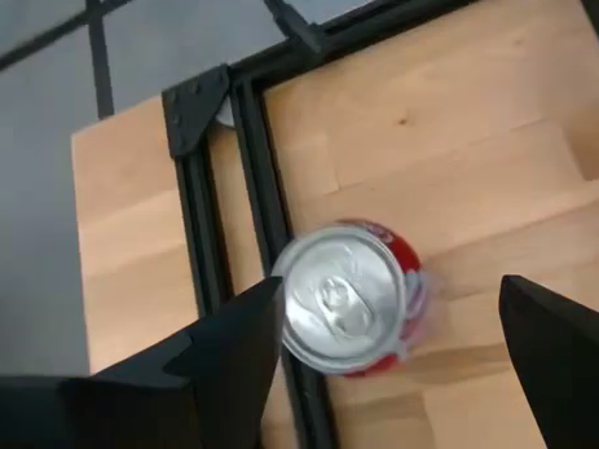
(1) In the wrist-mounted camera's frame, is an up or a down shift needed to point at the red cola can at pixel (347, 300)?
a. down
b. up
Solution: a.
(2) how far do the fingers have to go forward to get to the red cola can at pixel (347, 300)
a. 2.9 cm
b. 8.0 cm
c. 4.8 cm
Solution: c.
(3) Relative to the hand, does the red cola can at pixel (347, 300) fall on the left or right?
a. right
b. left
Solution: b.
